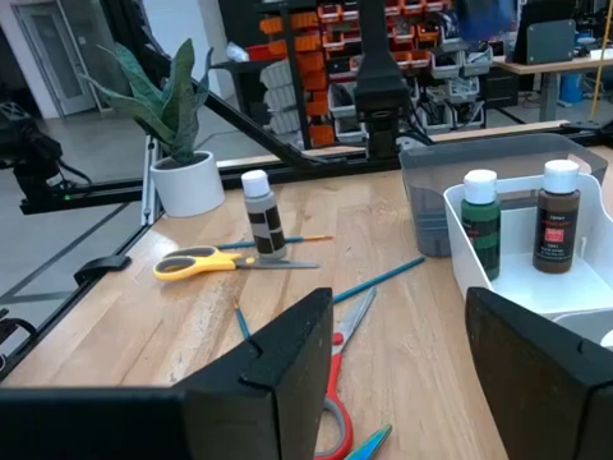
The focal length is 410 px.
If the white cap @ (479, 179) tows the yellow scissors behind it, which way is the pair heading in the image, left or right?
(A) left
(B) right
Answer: B
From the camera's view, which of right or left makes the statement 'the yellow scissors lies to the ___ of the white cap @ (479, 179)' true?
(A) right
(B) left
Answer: B
